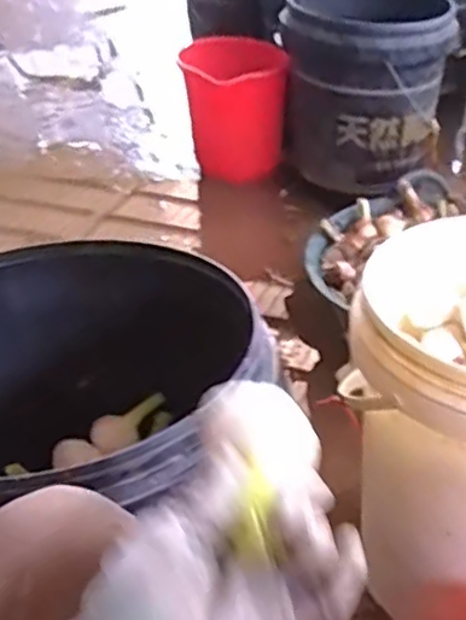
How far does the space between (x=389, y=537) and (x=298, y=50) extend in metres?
1.148

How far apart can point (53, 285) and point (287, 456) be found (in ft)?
1.410

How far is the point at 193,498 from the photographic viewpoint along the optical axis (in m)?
0.313

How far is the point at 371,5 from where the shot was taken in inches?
63.21

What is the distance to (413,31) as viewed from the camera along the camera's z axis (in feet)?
4.599

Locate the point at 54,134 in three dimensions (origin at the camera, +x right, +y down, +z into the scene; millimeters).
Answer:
(-415, -398, 1902)

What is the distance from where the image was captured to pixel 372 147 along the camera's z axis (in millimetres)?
1488

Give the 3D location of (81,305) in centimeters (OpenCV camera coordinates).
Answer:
(-15.0, 0.3, 75.5)

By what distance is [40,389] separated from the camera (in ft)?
2.597

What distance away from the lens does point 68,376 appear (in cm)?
79.3

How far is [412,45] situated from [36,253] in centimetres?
96.6

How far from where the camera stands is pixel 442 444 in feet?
1.838

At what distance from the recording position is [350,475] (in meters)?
0.889

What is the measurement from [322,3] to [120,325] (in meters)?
1.069

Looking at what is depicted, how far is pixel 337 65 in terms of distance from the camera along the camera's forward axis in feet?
4.751

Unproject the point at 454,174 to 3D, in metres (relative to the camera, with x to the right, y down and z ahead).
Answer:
(0.587, -0.347, 1.879)

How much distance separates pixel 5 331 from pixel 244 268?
976mm

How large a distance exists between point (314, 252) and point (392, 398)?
610mm
